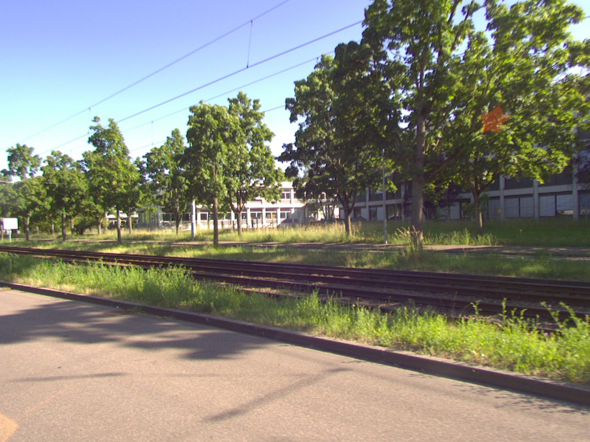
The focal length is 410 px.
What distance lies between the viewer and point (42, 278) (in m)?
11.3

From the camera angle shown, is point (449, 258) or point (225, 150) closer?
point (449, 258)

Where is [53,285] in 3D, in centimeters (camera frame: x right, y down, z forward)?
(-619, 161, 1052)

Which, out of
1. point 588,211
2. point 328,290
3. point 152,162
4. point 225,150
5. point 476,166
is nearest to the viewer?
point 328,290

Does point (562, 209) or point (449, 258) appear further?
point (562, 209)

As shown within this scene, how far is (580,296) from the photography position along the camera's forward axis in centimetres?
916

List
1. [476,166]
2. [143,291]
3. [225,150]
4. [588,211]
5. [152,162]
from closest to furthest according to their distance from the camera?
[143,291] < [225,150] < [476,166] < [588,211] < [152,162]

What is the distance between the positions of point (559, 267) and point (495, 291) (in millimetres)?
3170

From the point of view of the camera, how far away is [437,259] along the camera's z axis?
1427 cm

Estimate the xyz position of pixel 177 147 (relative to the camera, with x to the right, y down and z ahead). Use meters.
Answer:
(-13.45, -8.11, 47.23)

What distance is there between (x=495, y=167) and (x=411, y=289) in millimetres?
15937

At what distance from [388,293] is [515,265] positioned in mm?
4400

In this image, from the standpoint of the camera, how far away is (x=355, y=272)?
14.3 m

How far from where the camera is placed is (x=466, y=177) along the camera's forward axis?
85.3 ft

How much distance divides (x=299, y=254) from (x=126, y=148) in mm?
20311

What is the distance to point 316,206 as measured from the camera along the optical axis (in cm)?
5522

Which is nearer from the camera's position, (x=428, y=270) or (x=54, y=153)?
(x=428, y=270)

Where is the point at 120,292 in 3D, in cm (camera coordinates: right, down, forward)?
(-385, 153, 904)

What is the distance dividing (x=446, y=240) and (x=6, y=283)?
22646mm

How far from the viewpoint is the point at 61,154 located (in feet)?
129

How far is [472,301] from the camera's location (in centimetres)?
870

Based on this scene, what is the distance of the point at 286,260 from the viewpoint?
17.6 m

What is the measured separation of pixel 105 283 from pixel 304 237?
1171 inches
